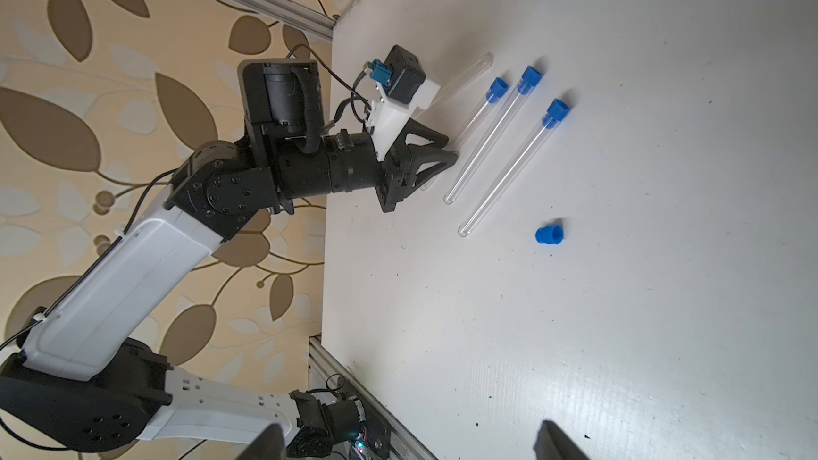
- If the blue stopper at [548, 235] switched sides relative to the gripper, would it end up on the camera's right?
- No
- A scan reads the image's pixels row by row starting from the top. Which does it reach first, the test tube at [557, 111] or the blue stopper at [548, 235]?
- The test tube
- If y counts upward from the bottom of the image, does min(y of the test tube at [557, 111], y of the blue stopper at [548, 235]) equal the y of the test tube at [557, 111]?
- No
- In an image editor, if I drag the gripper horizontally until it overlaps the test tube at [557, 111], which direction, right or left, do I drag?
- Right
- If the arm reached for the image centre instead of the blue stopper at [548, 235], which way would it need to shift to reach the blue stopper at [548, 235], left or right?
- Right
